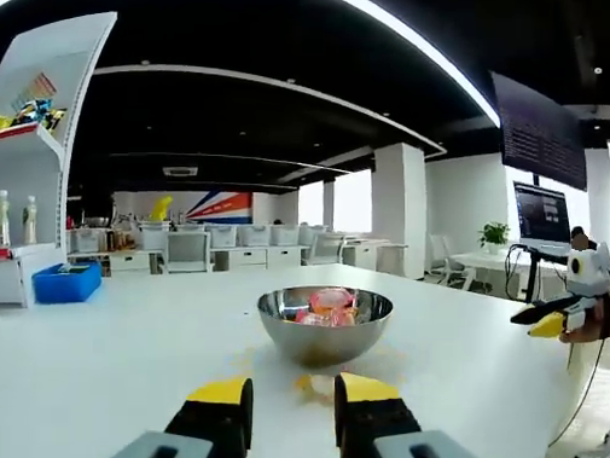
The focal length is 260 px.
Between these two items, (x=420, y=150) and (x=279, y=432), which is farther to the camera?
(x=420, y=150)

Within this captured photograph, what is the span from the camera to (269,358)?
348mm

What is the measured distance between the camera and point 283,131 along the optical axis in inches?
166.30

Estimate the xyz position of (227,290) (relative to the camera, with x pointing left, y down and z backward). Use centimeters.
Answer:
(24.4, 19.2, -76.0)

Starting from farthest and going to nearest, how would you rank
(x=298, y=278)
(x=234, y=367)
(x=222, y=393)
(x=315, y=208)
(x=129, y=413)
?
1. (x=315, y=208)
2. (x=298, y=278)
3. (x=234, y=367)
4. (x=129, y=413)
5. (x=222, y=393)

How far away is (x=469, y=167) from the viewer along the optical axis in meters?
4.17

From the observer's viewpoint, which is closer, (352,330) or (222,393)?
(222,393)

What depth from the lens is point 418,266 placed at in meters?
4.26

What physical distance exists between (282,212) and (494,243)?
482.5 centimetres

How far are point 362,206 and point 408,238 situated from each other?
1.53m

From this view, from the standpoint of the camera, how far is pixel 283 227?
276.6cm

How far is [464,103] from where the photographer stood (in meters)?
2.80

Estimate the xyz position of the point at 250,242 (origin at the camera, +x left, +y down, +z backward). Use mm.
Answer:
(556, 132, -2567)

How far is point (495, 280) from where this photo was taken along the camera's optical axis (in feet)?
7.00

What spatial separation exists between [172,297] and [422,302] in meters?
0.72

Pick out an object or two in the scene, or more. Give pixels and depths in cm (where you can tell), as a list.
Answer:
- potted plant (494,237): 222.6 cm
- monitor (542,214)
- wall screen (538,138)

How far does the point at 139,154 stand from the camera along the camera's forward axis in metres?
4.18

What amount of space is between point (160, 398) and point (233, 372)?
11.2 cm
